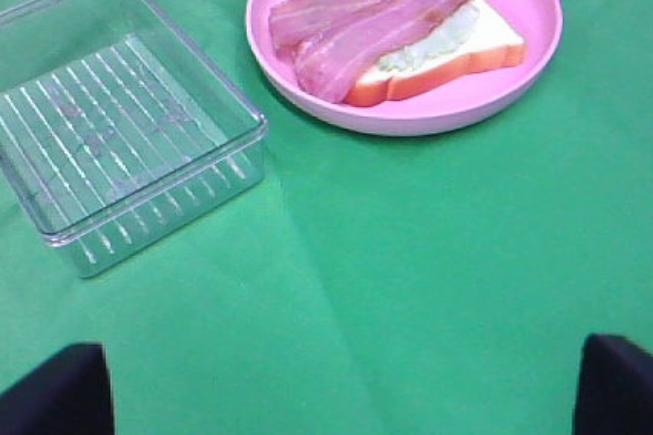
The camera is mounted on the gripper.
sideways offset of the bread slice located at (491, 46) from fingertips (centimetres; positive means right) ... +10
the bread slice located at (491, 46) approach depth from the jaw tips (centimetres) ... 39
